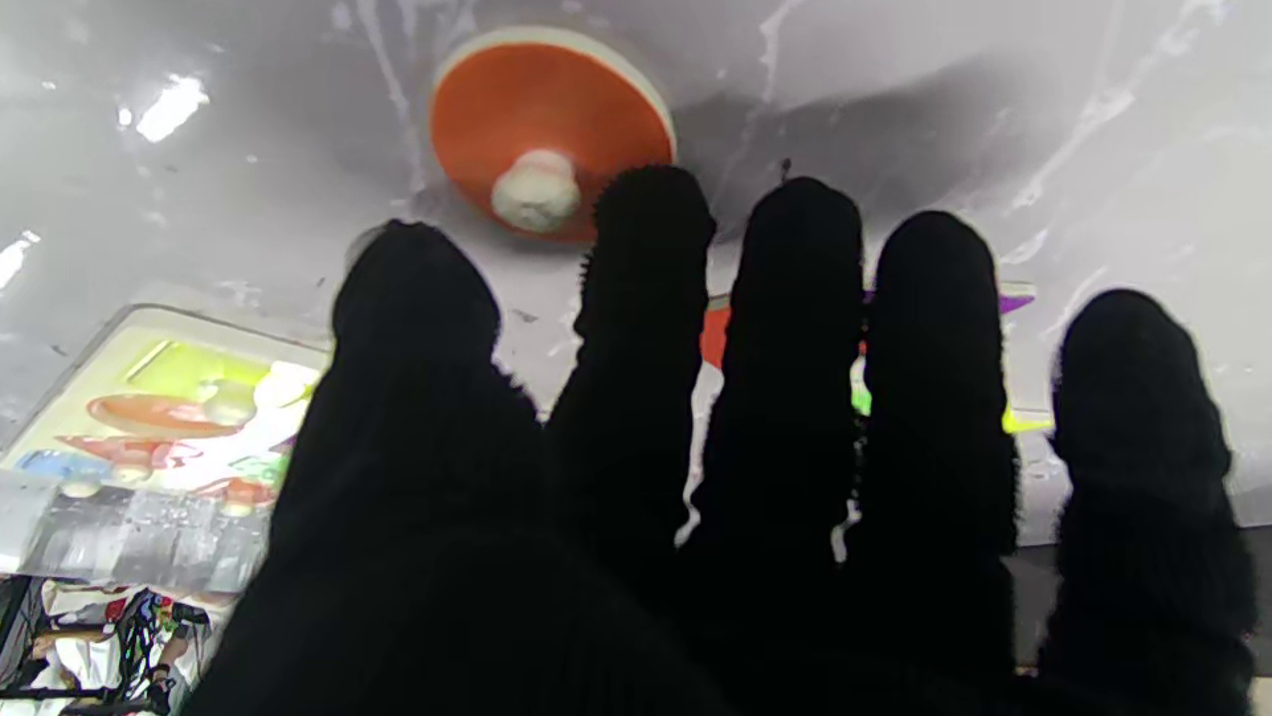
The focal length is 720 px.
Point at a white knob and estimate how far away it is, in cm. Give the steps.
Position in the image: (539, 189)
Opposite edges: (511, 166), (565, 220)
Size in pixels = sqrt((565 - 511)^2 + (220 - 166)^2) = 76 px
True size: about 1.2 cm
Distance = focal length * true size / size in pixels = 720 * 1.2 / 76 = 11.4 cm
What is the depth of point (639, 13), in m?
0.09
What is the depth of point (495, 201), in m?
0.12
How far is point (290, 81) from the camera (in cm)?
10.4
